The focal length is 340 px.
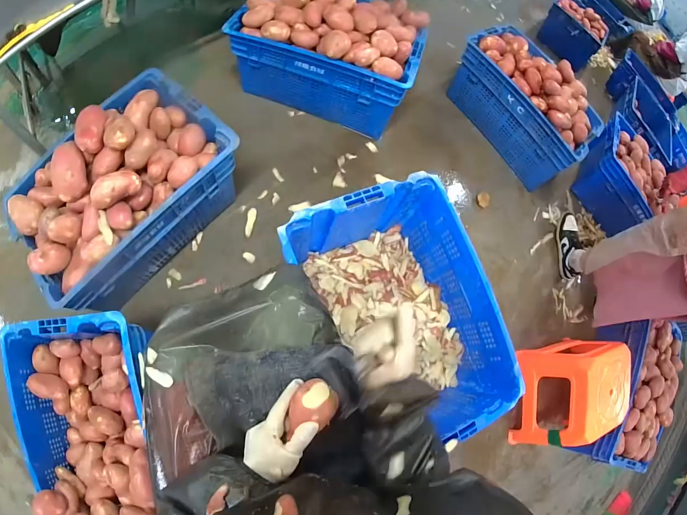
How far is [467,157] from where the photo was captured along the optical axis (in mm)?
1160

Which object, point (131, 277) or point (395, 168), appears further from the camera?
point (395, 168)

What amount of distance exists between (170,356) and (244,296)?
0.148m

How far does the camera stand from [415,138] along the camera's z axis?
1.171 metres

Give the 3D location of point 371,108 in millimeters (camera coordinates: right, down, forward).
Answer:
(98, -453, 968)

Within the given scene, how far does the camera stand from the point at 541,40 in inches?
62.04

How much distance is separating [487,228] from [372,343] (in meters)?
0.839

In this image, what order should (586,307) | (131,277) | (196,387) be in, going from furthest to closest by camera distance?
(586,307) > (131,277) > (196,387)

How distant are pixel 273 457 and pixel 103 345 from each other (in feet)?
1.691

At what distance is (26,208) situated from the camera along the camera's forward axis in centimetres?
51.8

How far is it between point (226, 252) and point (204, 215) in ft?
0.457

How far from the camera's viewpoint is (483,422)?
618mm

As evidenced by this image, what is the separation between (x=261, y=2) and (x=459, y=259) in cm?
87.7

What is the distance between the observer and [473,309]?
0.772 meters

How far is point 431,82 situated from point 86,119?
126.3cm

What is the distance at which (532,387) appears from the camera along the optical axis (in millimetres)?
848

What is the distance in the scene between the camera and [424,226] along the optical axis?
34.24 inches

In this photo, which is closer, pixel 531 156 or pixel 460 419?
pixel 460 419

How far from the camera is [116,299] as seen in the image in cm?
75.8

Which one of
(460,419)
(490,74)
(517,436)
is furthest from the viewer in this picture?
(490,74)

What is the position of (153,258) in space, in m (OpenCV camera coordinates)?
(-0.481, 0.009, 0.769)

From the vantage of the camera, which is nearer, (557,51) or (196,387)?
(196,387)

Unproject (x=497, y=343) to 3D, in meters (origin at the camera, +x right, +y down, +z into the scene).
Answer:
(0.362, 0.201, 0.713)
